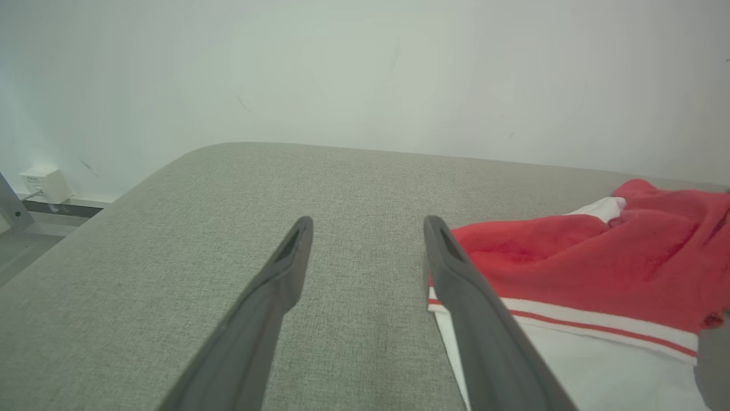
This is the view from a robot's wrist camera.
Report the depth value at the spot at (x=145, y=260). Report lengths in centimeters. About 22.5 cm.
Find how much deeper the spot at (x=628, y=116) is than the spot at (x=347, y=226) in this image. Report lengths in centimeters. That's about 27.7 cm.
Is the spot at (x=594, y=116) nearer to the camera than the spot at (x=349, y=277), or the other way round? It looks like the spot at (x=349, y=277) is nearer.
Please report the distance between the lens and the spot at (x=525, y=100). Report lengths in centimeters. Roughly 53.9 cm from the viewpoint.
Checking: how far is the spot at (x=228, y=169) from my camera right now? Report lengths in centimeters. Roughly 35.9 cm from the viewpoint.
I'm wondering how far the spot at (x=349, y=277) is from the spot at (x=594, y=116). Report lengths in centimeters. It's about 63.9 cm.
